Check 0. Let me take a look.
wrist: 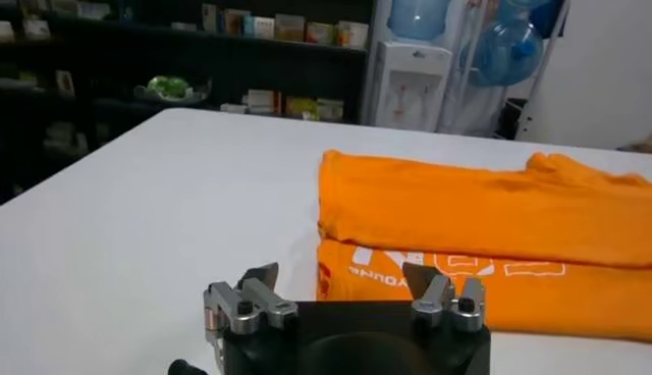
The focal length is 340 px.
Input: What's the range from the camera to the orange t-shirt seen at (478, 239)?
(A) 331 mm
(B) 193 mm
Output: (A)
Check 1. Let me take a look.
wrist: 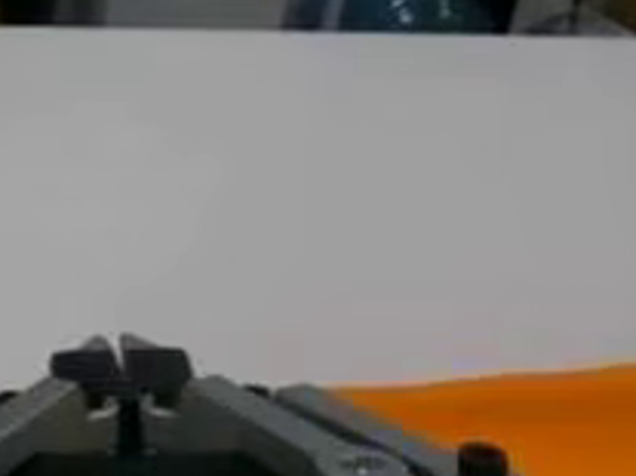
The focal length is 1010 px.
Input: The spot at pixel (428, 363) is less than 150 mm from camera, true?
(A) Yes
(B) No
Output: (B)
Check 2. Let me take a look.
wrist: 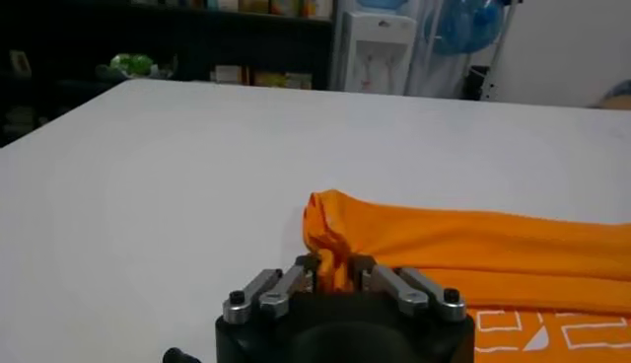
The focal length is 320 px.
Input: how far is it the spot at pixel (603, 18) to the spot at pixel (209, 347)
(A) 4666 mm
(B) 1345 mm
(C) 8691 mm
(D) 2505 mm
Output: (D)
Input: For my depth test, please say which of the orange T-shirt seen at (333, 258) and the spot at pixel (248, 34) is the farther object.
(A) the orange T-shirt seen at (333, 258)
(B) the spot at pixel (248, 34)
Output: (B)
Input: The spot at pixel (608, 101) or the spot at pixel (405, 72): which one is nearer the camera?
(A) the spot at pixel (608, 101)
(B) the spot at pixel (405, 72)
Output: (B)
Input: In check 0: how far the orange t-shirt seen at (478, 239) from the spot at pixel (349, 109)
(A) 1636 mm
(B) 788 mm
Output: (A)
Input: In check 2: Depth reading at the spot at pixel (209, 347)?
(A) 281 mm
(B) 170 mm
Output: (B)
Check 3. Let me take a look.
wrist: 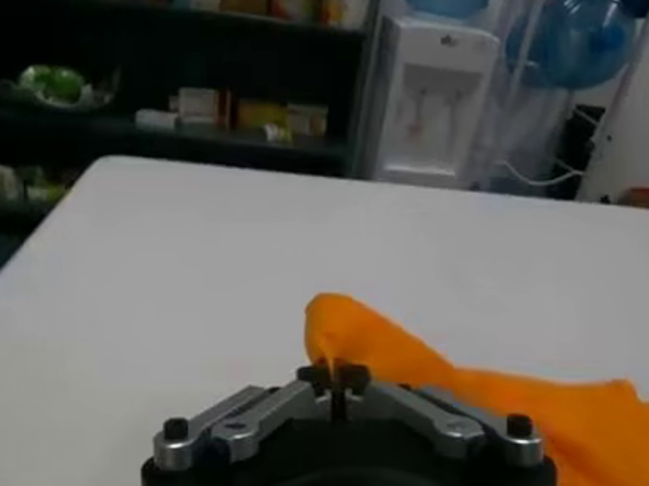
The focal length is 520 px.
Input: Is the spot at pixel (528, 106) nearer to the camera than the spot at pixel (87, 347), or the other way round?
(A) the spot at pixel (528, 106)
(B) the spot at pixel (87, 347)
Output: (B)
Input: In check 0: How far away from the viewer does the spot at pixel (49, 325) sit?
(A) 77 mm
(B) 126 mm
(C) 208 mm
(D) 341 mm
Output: (C)
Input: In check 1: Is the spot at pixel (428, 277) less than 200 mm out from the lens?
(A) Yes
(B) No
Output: (B)
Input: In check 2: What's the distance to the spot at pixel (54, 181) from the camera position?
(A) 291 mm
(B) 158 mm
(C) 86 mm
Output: (A)
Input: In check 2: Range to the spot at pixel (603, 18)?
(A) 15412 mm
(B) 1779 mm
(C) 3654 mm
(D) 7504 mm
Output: (B)
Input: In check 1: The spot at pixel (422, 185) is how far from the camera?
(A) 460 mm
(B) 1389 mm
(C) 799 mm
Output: (A)
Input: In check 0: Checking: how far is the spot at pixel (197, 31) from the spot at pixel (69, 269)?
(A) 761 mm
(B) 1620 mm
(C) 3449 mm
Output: (B)
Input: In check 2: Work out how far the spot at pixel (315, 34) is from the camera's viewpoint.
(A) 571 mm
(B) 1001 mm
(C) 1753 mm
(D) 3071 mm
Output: (C)
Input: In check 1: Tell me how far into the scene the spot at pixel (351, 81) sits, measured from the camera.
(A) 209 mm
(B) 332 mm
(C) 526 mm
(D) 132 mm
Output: (C)
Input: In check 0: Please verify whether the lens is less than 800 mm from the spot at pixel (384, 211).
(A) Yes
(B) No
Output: (A)
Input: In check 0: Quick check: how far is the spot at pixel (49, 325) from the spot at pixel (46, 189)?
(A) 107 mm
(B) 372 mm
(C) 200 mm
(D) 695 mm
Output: (C)
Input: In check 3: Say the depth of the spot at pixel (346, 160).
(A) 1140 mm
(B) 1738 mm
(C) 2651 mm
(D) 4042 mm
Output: (B)
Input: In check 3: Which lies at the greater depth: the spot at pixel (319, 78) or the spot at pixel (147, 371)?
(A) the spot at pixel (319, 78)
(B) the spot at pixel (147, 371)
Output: (A)
